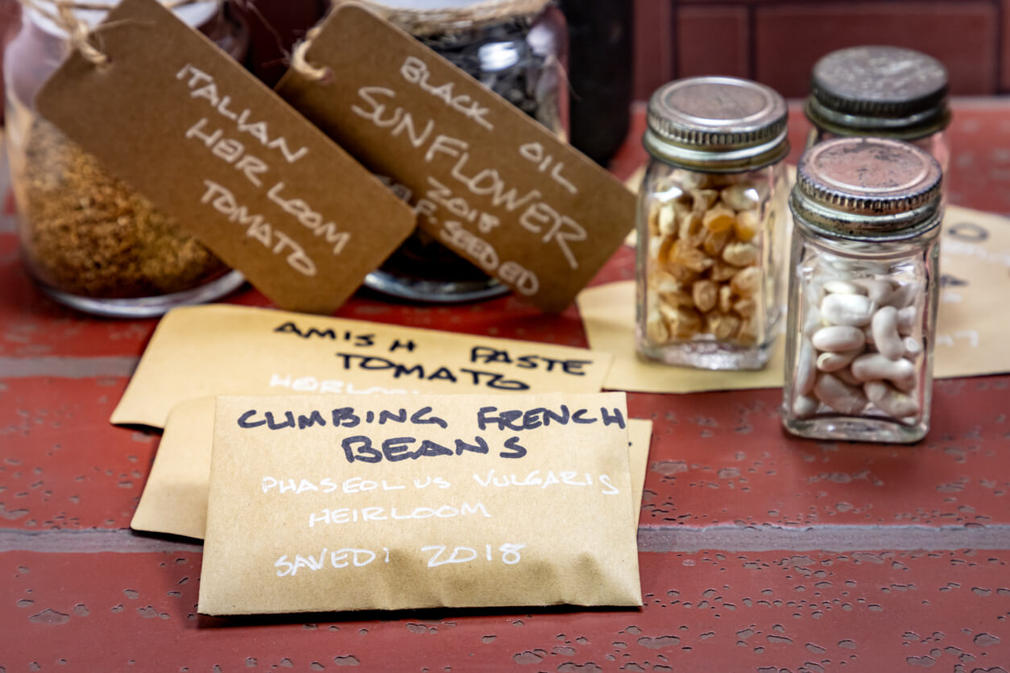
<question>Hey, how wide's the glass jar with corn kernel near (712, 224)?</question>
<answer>Something like 3.8 cm.</answer>
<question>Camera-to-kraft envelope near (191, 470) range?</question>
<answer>The kraft envelope near (191, 470) sits about 42.4 cm away.</answer>
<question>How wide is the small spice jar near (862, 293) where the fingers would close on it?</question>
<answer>Maybe 3.6 cm.</answer>
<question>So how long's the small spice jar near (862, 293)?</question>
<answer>I'd say 7.2 cm.</answer>
